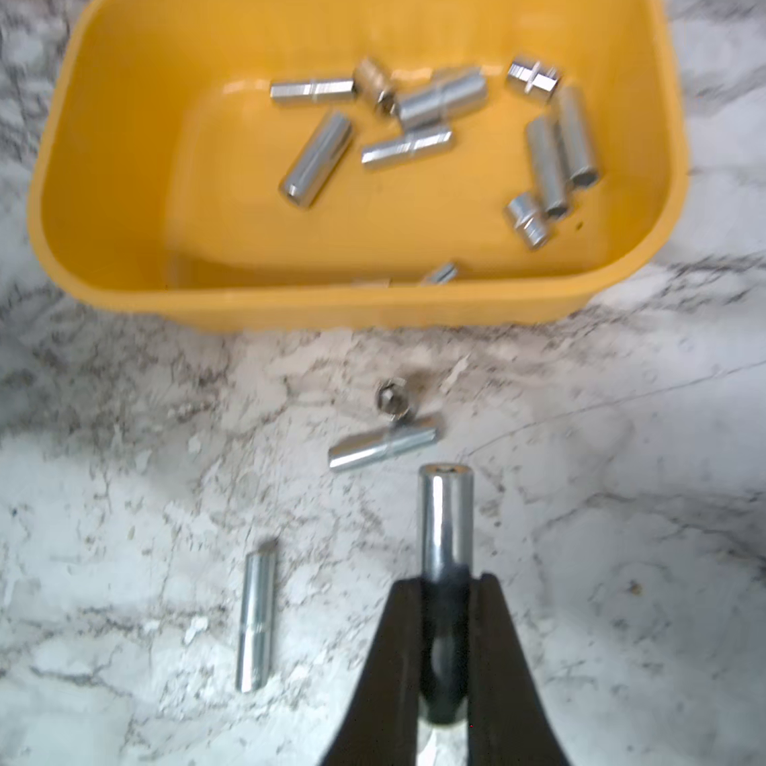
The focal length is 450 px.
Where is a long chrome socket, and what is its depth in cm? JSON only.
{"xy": [330, 140], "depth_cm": 23.3}
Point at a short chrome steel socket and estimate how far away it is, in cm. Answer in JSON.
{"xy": [532, 78], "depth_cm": 23.5}
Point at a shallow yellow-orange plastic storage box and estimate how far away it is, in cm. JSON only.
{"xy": [164, 226], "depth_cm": 22.9}
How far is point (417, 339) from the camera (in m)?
0.216
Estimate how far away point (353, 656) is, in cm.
18.2
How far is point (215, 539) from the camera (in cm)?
19.9
